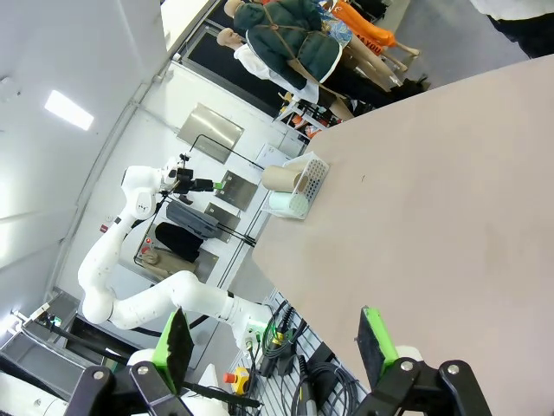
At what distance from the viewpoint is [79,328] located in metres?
3.930

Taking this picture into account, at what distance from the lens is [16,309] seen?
301.1 centimetres

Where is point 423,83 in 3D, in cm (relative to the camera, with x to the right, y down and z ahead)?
(124.3, -115.3, 230.9)

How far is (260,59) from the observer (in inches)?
77.86

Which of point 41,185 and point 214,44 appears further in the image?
point 214,44

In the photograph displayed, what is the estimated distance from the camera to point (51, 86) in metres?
1.942

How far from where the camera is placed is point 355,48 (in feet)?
7.159

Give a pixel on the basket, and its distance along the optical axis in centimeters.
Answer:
(313, 173), 93.3 centimeters

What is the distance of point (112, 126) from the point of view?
12.036 feet

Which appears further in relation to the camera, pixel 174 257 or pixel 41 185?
pixel 174 257

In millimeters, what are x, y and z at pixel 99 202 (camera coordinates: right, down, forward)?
(-2500, -238, 3929)

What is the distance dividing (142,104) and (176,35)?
42.69 inches

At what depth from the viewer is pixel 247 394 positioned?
0.959 meters

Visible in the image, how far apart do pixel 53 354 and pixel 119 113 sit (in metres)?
3.090

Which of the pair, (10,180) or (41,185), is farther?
(41,185)

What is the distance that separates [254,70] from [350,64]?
2.521 ft

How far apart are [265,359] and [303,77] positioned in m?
1.989

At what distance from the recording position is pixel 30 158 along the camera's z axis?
219.7 centimetres
